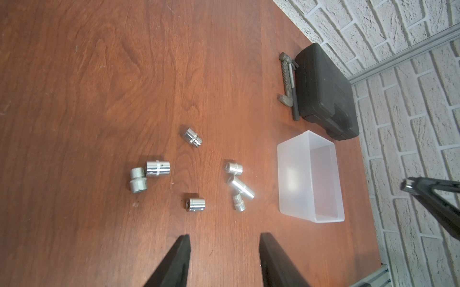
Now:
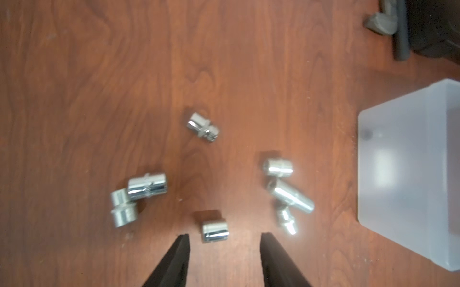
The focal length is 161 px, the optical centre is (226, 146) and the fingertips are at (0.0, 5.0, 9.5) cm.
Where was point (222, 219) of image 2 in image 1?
[201, 198]
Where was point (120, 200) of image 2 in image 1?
[138, 174]
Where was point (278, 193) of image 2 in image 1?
[234, 184]
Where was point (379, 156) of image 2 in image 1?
[288, 171]
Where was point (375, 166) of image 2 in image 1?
[287, 177]
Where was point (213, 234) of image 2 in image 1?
[195, 205]
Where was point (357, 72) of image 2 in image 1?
[275, 123]
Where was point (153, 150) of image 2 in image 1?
[158, 147]
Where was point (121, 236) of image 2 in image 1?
[130, 204]
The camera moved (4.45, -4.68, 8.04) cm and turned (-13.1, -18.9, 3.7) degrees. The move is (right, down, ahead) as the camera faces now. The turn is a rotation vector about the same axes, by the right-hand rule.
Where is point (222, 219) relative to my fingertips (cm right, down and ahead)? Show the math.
In image 1: (201, 198)
Lens distortion: small
Corrected for the turn = (201, 198) rotated by (13.1, 18.9, -3.7) degrees = (257, 159)
Disparity in y = 159 - 219 = -60 px
Pixels from centre = 159 - 146 = 13 px
Depth = (focal length * move down - pixels from centre * move ahead) / disparity = (161 * (-4.68) - 13 * 8.04) / (-60) = (-753.48 - 104.52) / (-60) = -858 / (-60) = 14.3 cm
Right of the camera ~ -0.4 cm
Down from the camera ~ 6.0 cm
Offset = (right, down, depth) - fingertips = (-0.4, 6.0, 14.3) - (0.0, 5.0, 9.5) = (-0.4, 1.0, 4.8) cm
Between the fingers? no
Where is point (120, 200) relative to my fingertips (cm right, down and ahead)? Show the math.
In image 1: (138, 174)
Lens distortion: small
Corrected for the turn = (138, 174) rotated by (13.1, 18.9, -3.7) degrees = (200, 139)
Disparity in x = 200 - 120 = 80 px
Pixels from centre = 200 - 226 = -26 px
Depth = (focal length * move right - pixels from centre * move ahead) / disparity = (161 * 4.45 - (-26) * 8.04) / 80 = (716.45 - (-209.04)) / 80 = 925.49 / 80 = 11.6 cm
Right of the camera ~ -7.7 cm
Down from the camera ~ 3.6 cm
Offset = (right, down, depth) - fingertips = (-7.7, 3.6, 11.6) - (0.0, 5.0, 9.5) = (-7.7, -1.4, 2.1) cm
Between the fingers? no
